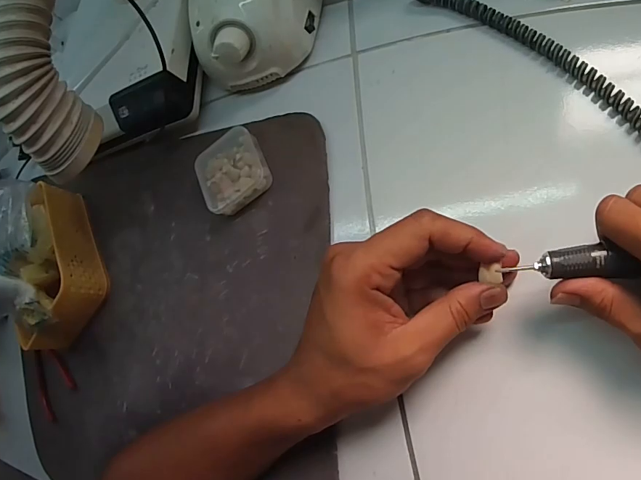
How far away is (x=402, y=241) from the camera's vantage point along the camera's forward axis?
224 millimetres

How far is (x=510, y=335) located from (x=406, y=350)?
8.3 cm

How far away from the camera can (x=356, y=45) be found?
0.334 m

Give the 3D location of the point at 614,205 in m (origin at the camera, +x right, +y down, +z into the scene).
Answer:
(0.151, -0.017, 0.195)

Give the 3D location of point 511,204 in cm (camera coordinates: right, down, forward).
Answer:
(12.3, -2.3, 27.0)

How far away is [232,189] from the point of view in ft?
1.139

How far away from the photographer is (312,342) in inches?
9.64

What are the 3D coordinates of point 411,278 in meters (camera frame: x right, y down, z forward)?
(0.054, 0.023, 0.262)

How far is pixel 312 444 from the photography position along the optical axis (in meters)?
0.310

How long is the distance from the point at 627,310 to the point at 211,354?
11.56 inches

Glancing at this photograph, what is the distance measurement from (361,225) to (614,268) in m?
0.170

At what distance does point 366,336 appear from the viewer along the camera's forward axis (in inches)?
9.00

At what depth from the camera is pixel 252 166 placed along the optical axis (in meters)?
0.347

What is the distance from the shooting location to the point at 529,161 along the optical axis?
26.8 cm

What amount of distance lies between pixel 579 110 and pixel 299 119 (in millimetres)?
209

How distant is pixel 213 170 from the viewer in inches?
14.29

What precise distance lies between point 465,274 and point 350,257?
81mm
